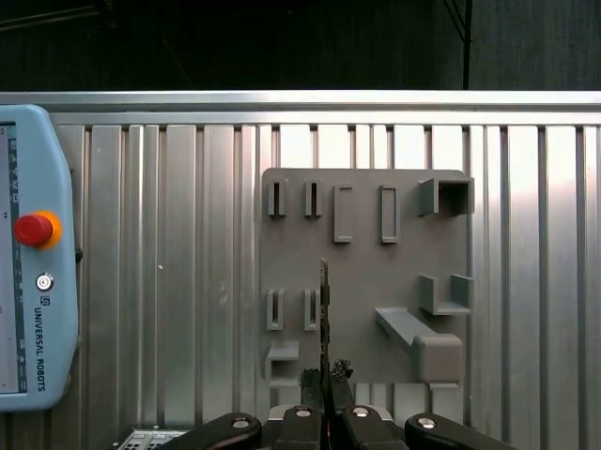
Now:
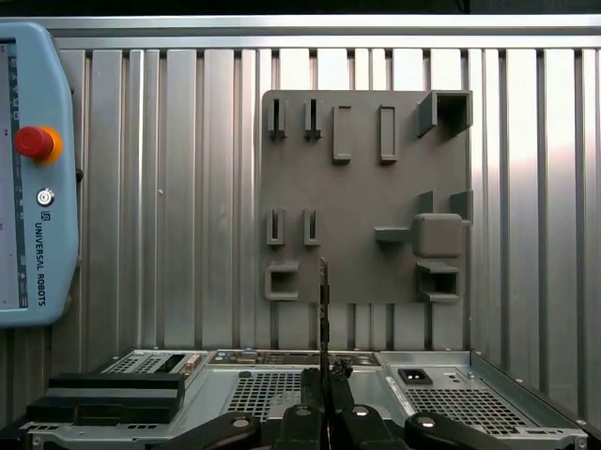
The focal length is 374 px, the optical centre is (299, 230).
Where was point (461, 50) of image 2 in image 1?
[463, 126]
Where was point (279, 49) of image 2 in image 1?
[279, 124]
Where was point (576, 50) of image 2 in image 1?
[577, 126]
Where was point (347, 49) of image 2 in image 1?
[348, 124]
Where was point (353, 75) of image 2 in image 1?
[354, 150]
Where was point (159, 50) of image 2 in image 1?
[158, 125]
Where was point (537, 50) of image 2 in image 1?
[539, 126]
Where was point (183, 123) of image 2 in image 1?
[183, 199]
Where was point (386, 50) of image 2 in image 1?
[387, 126]
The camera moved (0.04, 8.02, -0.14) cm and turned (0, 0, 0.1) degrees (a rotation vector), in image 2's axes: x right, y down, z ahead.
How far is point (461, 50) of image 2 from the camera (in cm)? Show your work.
In image 1: (463, 126)
Lens distortion: small
Without the rotation = (463, 126) rotated by (0, 0, -0.1) degrees = (463, 126)
Shift in y = 126 - 50 = 76 px
Pixels from centre = 126 - 230 = -104 px
Depth = (focal length × move down - pixels from centre × move ahead) / shift = (374 × 8.02 - (-104) × (-0.14)) / 76 = (2999.48 - 14.56) / 76 = 2984.92 / 76 = 39.3 cm
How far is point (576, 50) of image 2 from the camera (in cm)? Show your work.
In image 1: (577, 126)
Lens distortion: small
Without the rotation = (577, 126) rotated by (0, 0, -0.1) degrees = (577, 126)
Shift in y = 126 - 50 = 76 px
Pixels from centre = 126 - 230 = -104 px
Depth = (focal length × move down - pixels from centre × move ahead) / shift = (374 × 8.02 - (-104) × (-0.14)) / 76 = (2999.48 - 14.56) / 76 = 2984.92 / 76 = 39.3 cm
